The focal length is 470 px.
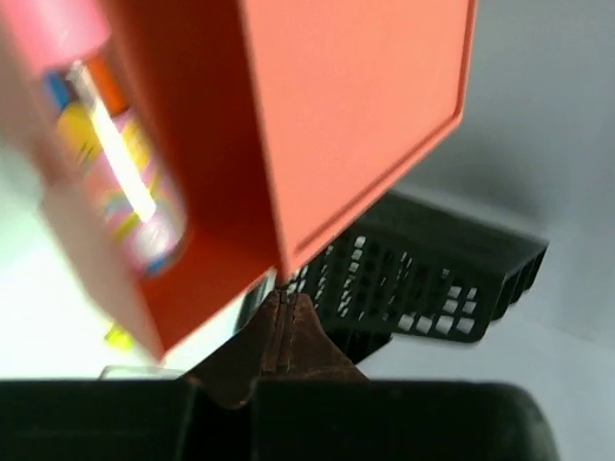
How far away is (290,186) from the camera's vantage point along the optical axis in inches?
8.51

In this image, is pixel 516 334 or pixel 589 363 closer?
pixel 589 363

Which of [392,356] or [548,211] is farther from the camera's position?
[392,356]

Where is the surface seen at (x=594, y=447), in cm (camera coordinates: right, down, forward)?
(49.4, 37.4, 77.4)

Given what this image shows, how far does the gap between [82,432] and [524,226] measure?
2.364ft

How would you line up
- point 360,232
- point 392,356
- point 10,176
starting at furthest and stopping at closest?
1. point 392,356
2. point 360,232
3. point 10,176

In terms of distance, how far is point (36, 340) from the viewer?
14.93 inches

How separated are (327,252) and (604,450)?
624 mm

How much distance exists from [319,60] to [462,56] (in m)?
0.157

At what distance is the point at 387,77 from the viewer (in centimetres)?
25.2

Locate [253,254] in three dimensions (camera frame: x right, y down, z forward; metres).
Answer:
(-0.029, 0.013, 0.247)

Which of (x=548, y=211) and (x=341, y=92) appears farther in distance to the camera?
(x=548, y=211)

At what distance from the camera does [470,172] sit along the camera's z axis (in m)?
0.639

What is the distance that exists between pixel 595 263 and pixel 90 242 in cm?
68.2

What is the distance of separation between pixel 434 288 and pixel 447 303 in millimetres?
21

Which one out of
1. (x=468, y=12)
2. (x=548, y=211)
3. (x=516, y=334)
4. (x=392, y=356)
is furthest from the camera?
(x=392, y=356)

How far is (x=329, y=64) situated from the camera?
0.686ft

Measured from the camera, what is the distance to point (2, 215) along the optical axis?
0.329 m

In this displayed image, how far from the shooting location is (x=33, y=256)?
0.355m

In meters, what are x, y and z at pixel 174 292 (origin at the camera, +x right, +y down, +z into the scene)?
(-0.067, 0.032, 0.233)

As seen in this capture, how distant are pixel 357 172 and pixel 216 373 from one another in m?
0.194

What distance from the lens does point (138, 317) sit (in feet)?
0.618

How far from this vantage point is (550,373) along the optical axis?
2.801 feet
